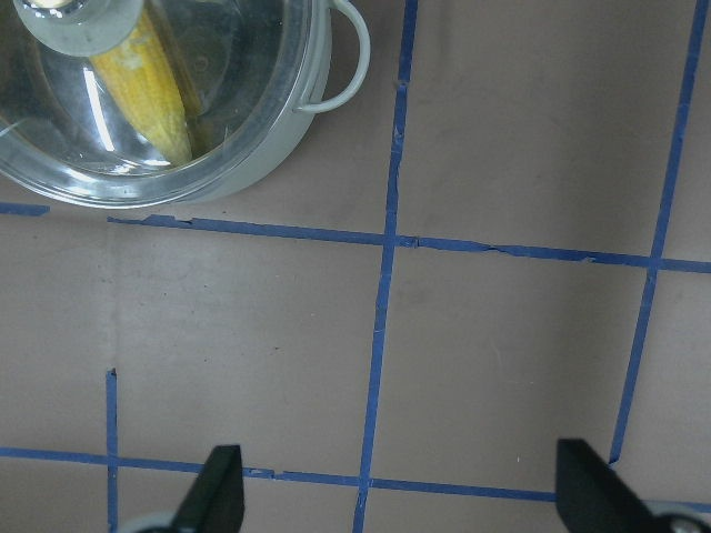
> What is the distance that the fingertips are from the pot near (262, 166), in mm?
Close to 256 millimeters.
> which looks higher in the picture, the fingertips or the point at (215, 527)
In the picture, the fingertips appear higher than the point at (215, 527).
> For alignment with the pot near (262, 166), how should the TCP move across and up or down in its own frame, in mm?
It's 80 millimeters left and 105 millimeters up.
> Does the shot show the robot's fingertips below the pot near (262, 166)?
Yes.
